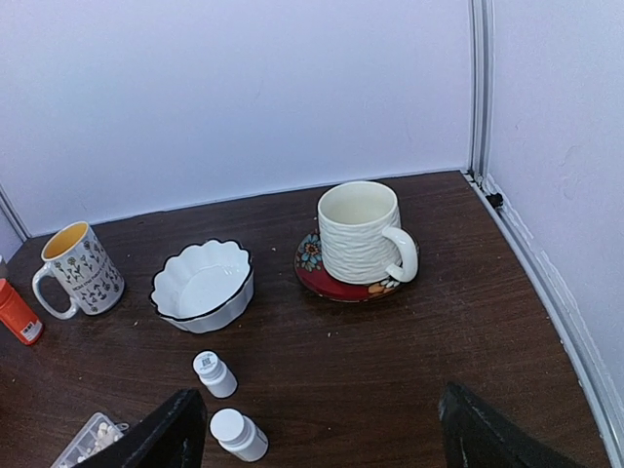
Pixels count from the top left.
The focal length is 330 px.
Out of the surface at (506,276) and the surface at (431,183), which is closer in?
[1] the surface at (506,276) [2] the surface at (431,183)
[1] the surface at (506,276)
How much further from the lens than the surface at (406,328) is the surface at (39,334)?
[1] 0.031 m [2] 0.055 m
[2] 0.055 m
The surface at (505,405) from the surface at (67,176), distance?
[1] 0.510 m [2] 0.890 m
[2] 0.890 m
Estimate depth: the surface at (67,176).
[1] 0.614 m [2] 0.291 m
[1] 0.614 m
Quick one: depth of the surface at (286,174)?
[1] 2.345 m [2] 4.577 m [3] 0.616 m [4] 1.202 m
[3] 0.616 m
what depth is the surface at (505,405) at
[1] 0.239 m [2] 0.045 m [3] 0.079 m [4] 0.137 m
[1] 0.239 m
